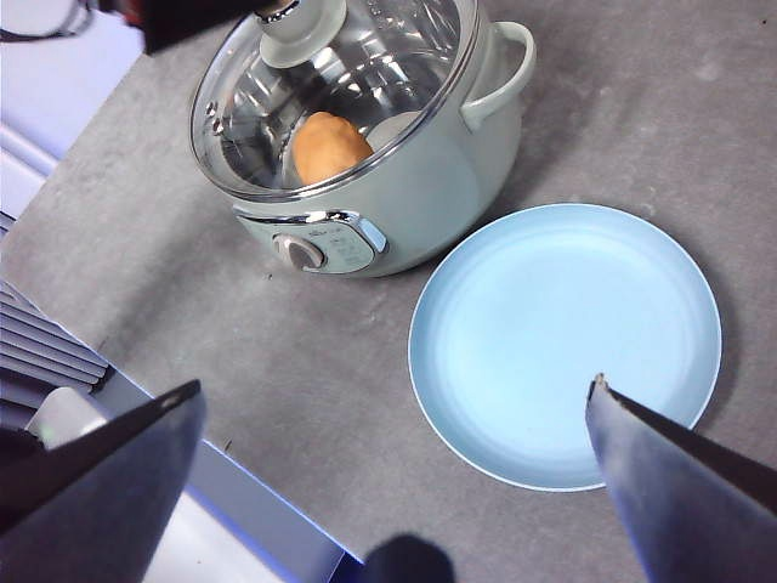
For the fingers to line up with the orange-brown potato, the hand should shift 5 centimeters to the left.
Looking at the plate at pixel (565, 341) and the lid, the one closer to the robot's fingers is the plate.
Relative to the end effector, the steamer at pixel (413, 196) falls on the right.
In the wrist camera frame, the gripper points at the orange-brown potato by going up.
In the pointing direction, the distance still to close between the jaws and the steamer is 26 centimeters.
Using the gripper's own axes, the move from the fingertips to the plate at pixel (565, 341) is 12 centimeters to the right, 10 centimeters down and 23 centimeters forward.
